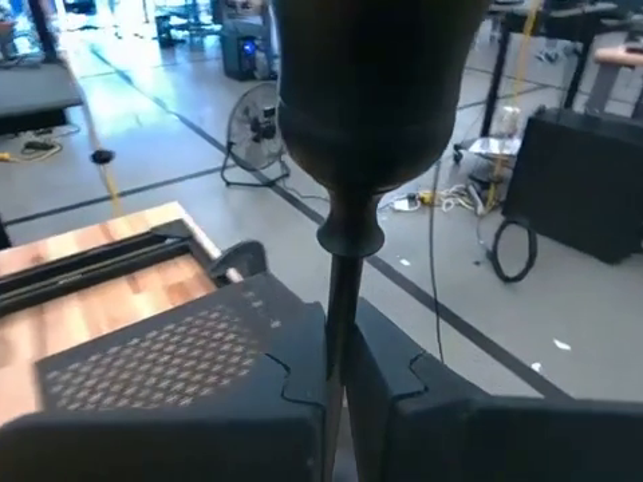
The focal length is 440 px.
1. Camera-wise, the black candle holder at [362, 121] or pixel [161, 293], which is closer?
The black candle holder at [362, 121].
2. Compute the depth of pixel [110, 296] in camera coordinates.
Approx. 2ft.
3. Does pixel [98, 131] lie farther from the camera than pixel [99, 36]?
No.
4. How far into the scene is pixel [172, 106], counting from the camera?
Approx. 13ft.
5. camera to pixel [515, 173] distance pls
Approx. 7ft.
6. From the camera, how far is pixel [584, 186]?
Approx. 7ft.
